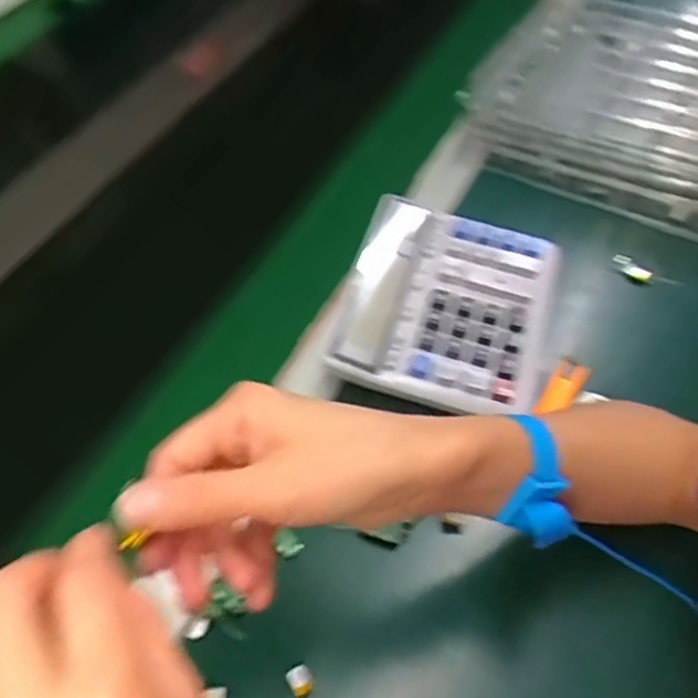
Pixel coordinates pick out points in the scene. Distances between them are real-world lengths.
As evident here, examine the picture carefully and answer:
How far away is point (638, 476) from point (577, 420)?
47 millimetres

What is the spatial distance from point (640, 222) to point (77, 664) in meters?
0.581

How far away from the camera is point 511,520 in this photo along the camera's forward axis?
0.318 meters

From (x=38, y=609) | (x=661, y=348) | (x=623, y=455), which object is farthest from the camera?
(x=661, y=348)

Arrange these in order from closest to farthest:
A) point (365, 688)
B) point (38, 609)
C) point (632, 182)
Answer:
point (38, 609) → point (365, 688) → point (632, 182)

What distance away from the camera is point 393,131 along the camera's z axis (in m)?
0.738

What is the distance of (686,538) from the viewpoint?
0.386 metres

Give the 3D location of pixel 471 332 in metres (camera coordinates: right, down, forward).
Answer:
(0.093, -0.012, 0.503)

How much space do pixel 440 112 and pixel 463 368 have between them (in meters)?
0.306

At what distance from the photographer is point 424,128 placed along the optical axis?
2.259ft

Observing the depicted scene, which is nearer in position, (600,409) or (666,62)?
(600,409)

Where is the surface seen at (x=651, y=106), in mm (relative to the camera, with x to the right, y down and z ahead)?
(264, -212, 576)

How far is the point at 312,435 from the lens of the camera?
0.859ft

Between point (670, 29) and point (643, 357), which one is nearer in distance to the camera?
point (643, 357)

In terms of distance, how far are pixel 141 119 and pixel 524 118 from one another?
19.05 inches

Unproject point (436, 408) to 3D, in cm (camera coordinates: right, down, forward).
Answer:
(6.4, 4.3, 48.1)

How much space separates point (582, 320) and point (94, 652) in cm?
44.6

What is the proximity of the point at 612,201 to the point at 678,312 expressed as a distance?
135 millimetres

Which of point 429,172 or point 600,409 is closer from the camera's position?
point 600,409

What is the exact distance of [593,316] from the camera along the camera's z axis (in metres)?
0.537

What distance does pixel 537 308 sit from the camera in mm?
521

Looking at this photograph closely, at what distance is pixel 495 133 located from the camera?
2.044ft

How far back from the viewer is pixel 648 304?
0.541m
